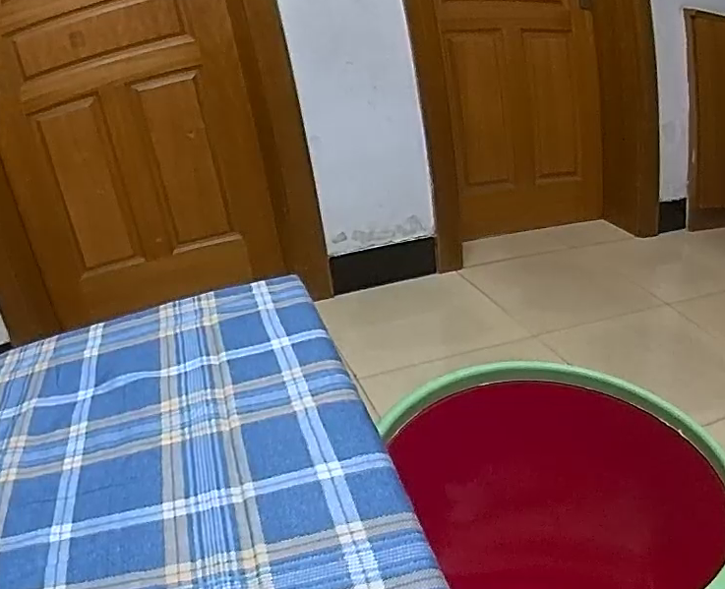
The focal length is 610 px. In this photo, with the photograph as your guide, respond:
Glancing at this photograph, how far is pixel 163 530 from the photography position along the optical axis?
27.8 cm

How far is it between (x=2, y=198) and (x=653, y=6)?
2.250 meters

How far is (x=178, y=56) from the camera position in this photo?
166.1 centimetres

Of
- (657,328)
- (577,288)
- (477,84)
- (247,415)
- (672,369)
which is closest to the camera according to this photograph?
(247,415)

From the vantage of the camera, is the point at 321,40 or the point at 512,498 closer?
the point at 512,498

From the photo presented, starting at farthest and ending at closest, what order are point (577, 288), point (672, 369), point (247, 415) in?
point (577, 288) → point (672, 369) → point (247, 415)

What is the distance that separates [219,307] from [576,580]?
38.1 centimetres

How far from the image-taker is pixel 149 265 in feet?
6.095

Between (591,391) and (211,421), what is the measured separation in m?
0.259

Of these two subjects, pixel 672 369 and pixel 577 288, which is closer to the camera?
pixel 672 369

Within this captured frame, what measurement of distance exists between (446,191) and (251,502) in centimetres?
165.4

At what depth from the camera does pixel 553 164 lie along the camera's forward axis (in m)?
2.189

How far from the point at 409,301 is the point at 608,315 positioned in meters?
0.579

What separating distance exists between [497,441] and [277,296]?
219 mm

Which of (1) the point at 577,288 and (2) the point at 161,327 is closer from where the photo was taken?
(2) the point at 161,327

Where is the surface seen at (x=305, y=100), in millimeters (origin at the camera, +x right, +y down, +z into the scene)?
(-134, -537, 1618)

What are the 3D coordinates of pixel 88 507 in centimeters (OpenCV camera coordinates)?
(-15.1, 11.5, 29.6)

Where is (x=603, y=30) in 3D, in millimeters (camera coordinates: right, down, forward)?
(927, -1013, 2002)

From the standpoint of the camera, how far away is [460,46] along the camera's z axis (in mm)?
1910

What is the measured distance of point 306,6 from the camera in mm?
1521

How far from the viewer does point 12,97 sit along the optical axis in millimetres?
1540

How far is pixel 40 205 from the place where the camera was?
1679 millimetres

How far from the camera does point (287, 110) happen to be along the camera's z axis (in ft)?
5.293
